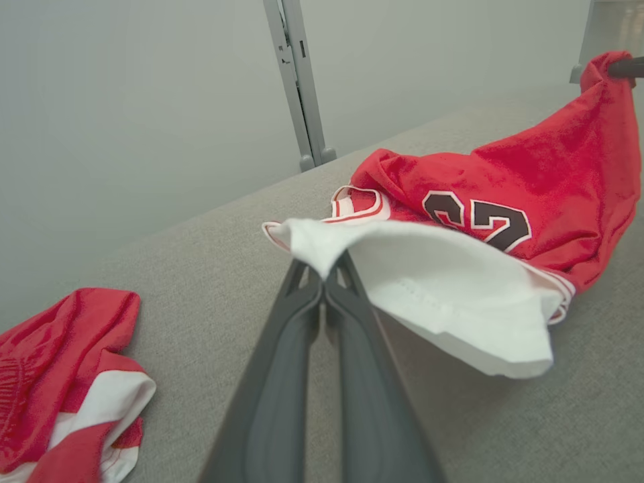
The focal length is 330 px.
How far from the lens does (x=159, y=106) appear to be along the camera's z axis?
65.6 centimetres

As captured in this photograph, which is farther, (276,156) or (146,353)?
(276,156)

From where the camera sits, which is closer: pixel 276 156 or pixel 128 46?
pixel 128 46

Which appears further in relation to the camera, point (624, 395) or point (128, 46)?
point (128, 46)

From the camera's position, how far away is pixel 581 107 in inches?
10.56

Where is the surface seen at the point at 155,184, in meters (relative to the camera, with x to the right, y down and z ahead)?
(-0.377, -0.128, 0.724)

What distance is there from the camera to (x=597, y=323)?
9.39 inches

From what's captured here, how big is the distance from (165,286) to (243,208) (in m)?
0.148

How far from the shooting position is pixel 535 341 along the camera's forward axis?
124mm

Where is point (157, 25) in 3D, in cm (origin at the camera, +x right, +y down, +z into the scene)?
(-31.2, -41.1, 58.7)

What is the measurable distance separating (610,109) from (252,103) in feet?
2.155

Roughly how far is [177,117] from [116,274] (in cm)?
43.4

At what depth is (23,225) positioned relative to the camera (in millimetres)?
635

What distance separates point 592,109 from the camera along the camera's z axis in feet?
0.868

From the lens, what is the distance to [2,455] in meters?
0.182

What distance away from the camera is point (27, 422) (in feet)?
0.668

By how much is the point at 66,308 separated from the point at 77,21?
55.0 centimetres

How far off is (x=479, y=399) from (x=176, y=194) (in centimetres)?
73.3

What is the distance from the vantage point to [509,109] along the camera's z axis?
1.801 ft

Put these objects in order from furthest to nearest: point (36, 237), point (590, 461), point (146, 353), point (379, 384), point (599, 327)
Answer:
point (36, 237) → point (146, 353) → point (599, 327) → point (590, 461) → point (379, 384)

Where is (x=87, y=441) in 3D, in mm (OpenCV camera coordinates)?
(-140, 120, 189)

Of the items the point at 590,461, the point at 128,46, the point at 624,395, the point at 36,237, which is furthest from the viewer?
the point at 36,237

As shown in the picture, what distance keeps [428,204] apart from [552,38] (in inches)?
48.98
